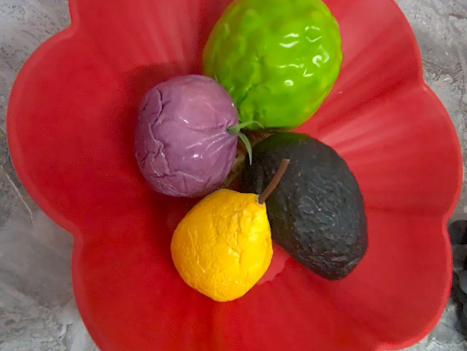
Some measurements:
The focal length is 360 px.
(1) Which piece, right or left, would the wrinkled purple round fruit at (186,143) land in if the picture were sliced top to bottom at a point between the wrinkled purple round fruit at (186,143) and the dark avocado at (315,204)? Format: JSON
Solution: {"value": "left"}
(2) Is the red petalled fruit bowl at (294,342) more likely than the yellow lemon-like fruit at (222,249) to fit entirely within the robot hand? Format: JSON
Solution: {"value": "no"}
(3) Reading the objects left to right like words in a sentence, does the dark avocado come before or after the yellow lemon-like fruit at (222,249)? Format: JSON
Solution: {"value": "after"}
(4) If the red petalled fruit bowl at (294,342) were laid flat and centered on top of the yellow lemon-like fruit at (222,249), would it overhang the edges? Format: JSON
Solution: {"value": "yes"}
